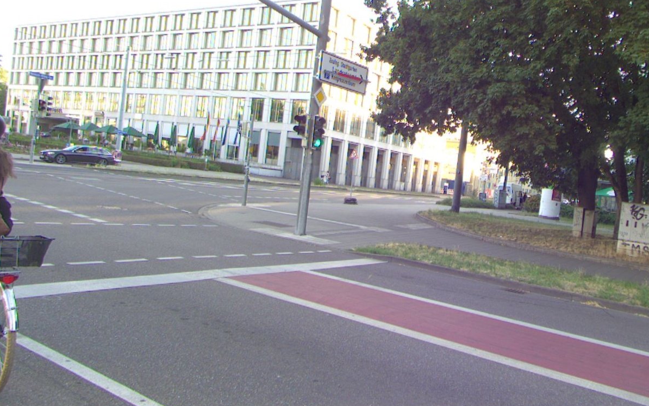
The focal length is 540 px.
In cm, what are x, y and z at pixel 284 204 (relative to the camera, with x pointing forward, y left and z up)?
(2449, 175, -8)

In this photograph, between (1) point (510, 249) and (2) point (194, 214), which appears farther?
(2) point (194, 214)

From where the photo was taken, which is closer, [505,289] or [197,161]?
[505,289]

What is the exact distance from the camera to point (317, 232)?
630 inches

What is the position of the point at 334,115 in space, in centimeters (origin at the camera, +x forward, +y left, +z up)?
(7281, -148, 1140)

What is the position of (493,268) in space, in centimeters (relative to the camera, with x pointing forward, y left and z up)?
(1165, -377, -141)

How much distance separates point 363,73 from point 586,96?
620cm

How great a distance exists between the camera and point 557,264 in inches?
530

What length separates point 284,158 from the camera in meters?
71.8

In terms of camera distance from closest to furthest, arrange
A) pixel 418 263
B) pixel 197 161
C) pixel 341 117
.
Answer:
1. pixel 418 263
2. pixel 197 161
3. pixel 341 117

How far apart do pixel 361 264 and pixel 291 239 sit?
338 centimetres

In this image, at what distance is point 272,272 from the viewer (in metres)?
8.93

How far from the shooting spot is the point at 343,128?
245ft

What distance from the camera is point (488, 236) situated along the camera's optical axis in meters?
17.6

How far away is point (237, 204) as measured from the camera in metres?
22.6

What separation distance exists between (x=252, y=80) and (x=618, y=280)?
68855 millimetres

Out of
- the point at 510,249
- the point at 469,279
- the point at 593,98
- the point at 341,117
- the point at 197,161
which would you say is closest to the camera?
the point at 469,279

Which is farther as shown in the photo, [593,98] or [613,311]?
[593,98]

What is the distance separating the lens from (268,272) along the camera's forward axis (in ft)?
29.3

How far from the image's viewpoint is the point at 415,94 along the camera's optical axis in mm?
17722

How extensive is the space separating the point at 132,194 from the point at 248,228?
7.66 metres

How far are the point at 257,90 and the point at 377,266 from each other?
222 ft

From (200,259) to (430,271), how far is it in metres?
4.74
